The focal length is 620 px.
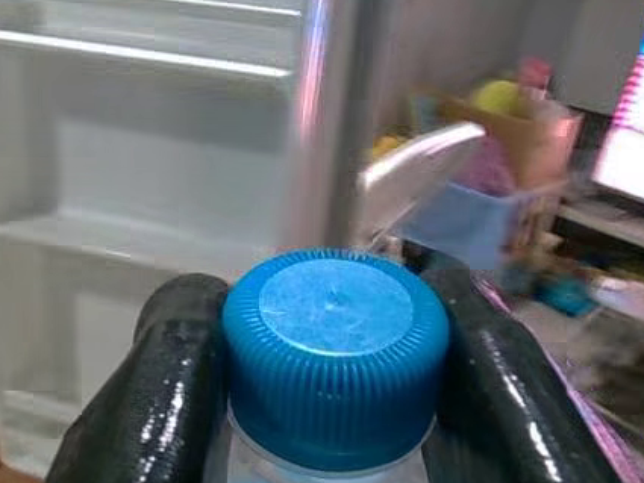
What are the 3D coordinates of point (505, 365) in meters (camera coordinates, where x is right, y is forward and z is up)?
(0.021, 0.071, -0.014)

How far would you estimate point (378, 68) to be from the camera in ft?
1.787

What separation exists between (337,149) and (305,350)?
48.6cm

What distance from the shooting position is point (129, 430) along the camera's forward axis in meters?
0.059

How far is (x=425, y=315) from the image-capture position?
3.19 inches

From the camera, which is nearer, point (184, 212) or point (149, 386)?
point (149, 386)

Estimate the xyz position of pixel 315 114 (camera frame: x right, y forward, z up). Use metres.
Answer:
(-0.006, 0.513, 0.106)

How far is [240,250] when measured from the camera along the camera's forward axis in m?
0.652

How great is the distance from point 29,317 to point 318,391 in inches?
30.13

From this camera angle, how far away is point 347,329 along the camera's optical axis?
77mm

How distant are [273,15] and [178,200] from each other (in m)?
0.237

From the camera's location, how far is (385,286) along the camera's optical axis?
86 mm

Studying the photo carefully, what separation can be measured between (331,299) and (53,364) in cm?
81.9

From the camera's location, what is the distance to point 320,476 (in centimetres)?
7.8

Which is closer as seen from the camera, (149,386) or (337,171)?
(149,386)

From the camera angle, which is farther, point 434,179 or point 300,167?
point 434,179

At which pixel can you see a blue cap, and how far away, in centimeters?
(335, 345), 7.4 centimeters

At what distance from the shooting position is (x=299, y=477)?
0.260 feet
